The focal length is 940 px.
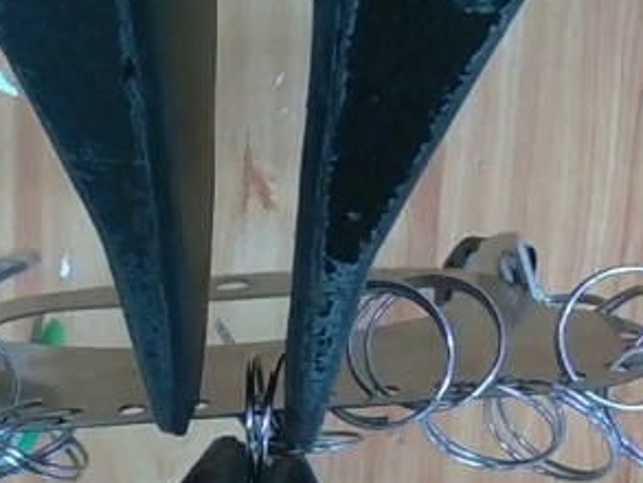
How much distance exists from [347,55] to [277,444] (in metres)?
0.066

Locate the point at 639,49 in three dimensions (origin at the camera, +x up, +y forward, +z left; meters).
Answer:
(0.070, 0.363, -0.118)

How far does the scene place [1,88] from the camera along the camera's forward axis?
0.982 ft

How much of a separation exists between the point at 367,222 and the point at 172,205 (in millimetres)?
21

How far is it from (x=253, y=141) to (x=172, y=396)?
215 millimetres

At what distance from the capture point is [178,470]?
1.138 ft

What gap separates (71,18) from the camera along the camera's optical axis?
3.30 inches

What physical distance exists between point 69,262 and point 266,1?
0.108 metres

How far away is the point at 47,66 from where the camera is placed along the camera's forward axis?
0.287 feet

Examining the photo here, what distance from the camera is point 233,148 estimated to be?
0.326 metres

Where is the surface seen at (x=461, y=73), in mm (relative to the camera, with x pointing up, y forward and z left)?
(15, 86, -12)

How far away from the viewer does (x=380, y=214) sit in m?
0.099

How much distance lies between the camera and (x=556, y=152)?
14.29 inches

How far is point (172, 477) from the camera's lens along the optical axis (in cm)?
34.7

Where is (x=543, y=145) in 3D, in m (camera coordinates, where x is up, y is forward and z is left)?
(0.035, 0.361, -0.082)

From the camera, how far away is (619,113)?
367 mm

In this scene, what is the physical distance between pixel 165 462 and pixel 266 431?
8.74 inches
